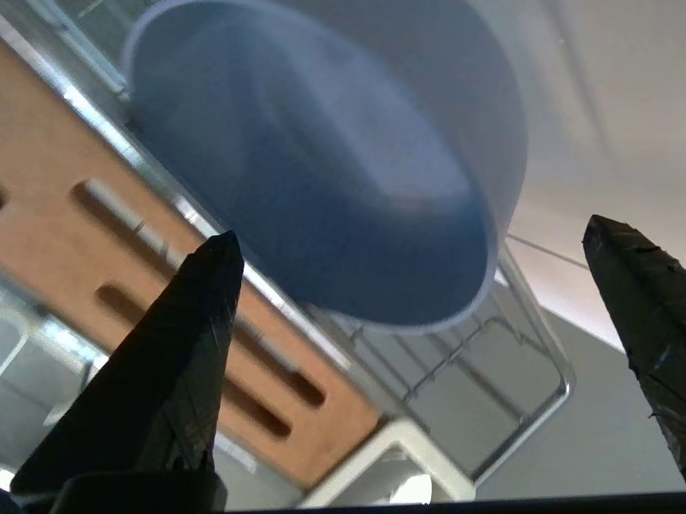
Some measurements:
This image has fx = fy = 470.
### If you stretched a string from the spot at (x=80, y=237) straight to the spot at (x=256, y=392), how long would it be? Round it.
Straight line: 8cm.

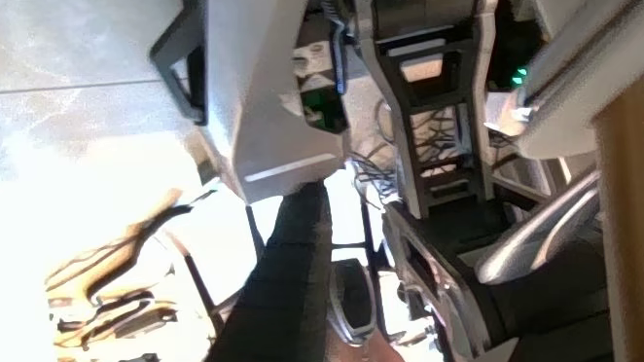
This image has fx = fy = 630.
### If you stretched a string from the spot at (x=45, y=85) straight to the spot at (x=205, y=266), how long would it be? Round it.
Straight line: 89cm.

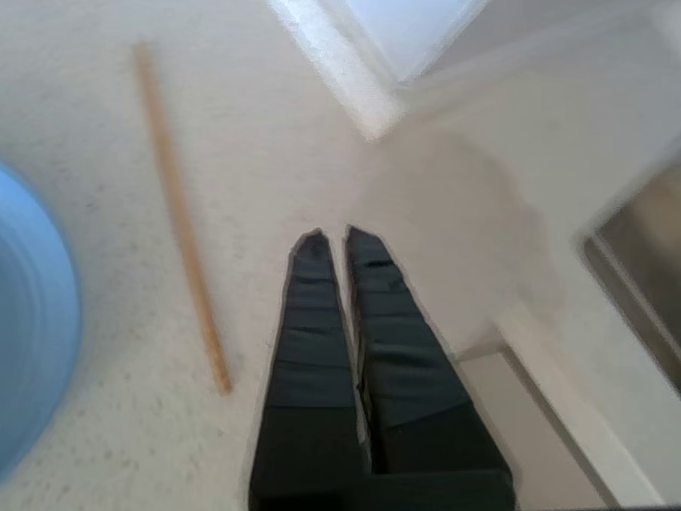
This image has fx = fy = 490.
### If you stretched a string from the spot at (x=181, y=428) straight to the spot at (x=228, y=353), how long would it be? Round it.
Straight line: 5cm.

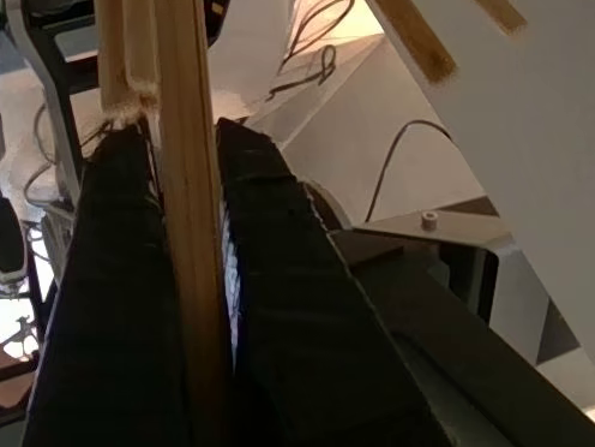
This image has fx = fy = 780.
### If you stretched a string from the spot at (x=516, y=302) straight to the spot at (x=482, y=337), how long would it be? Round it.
Straight line: 11cm.

